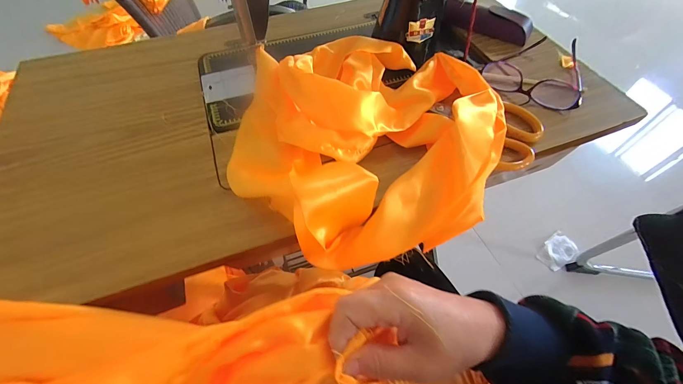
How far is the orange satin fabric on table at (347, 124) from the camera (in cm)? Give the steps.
Edge pixels: (232, 152), (502, 152)
Real span ≈ 33.2 cm
Span in the image = 502 - 232 = 270 px
Focal length ≈ 300 px
Distance from the camera = focal length * real span / span in the image = 300 * 33.2 / 270 = 36.9 cm
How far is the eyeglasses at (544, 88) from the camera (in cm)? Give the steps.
Edge pixels: (480, 73), (580, 73)
Real span ≈ 14.5 cm
Span in the image = 580 - 480 = 100 px
Distance from the camera = focal length * real span / span in the image = 300 * 14.5 / 100 = 43.5 cm
